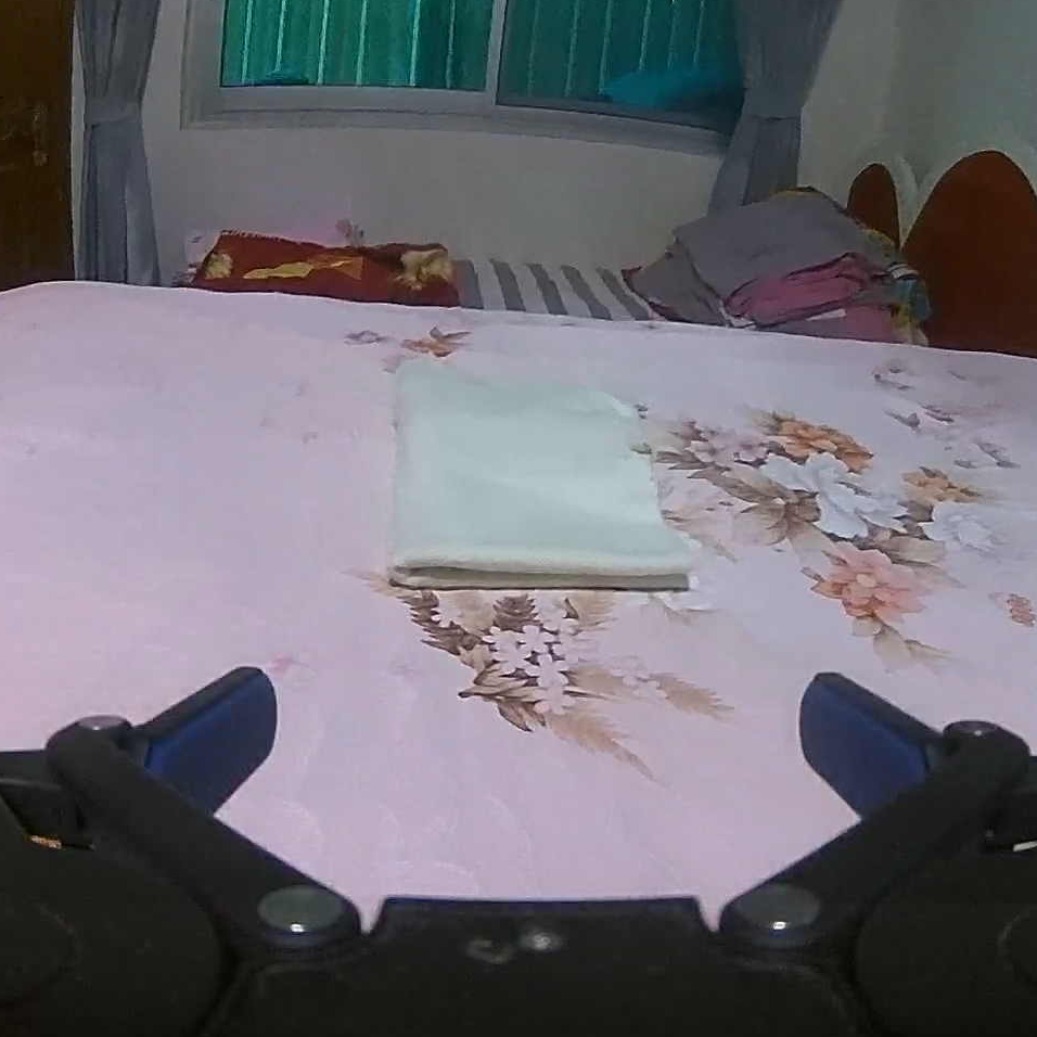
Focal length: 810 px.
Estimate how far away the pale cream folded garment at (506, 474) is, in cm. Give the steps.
Physical size ~ 17.0 cm
Endpoints: (393, 471), (653, 479)
Size in pixels = sqrt((653 - 393)**2 + (479 - 471)**2) = 260 px
Depth = focal length * physical size / size in pixels = 810 * 17.0 / 260 = 53.0 cm
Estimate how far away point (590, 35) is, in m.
2.083
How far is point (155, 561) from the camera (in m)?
0.429
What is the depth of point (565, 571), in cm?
45.8
